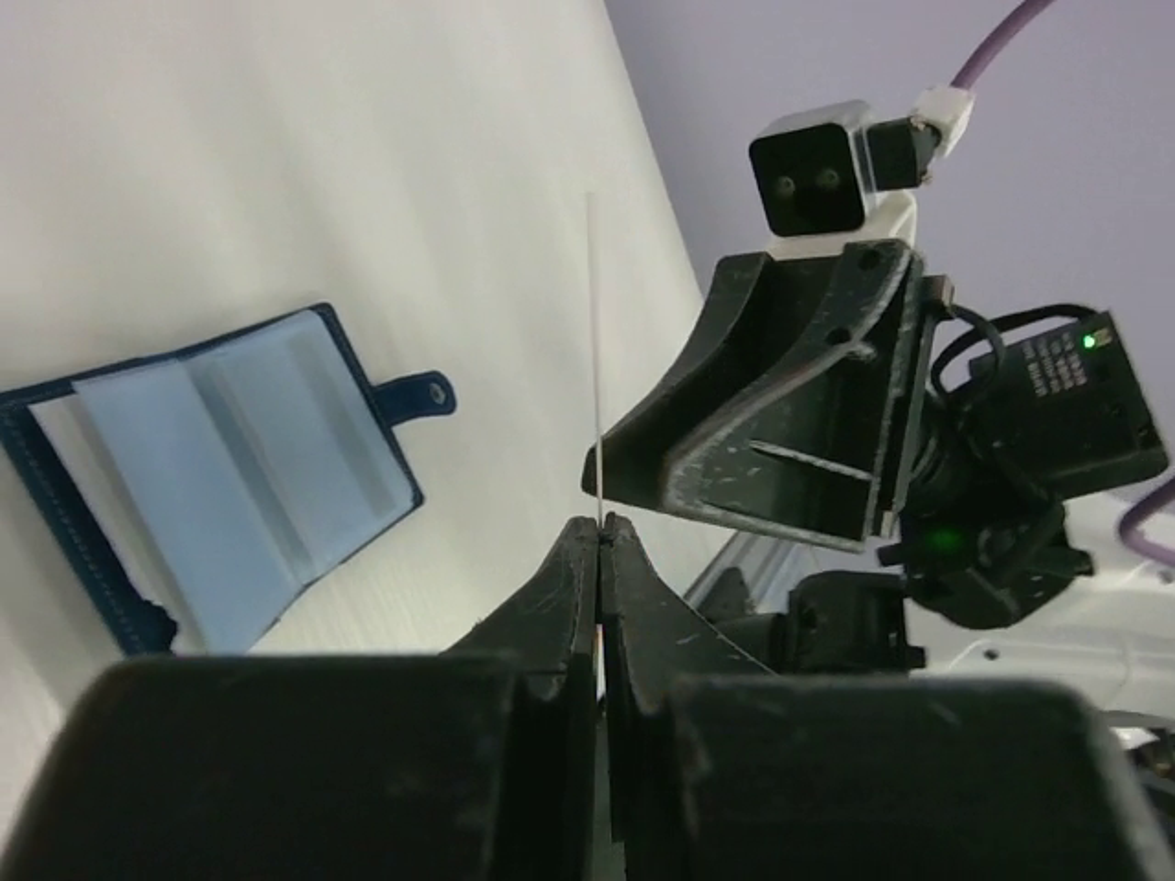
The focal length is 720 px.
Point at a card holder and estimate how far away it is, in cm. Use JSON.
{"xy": [202, 478], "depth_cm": 24.1}
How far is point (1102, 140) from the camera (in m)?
0.578
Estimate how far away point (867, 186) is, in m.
0.258
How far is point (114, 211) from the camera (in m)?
0.257
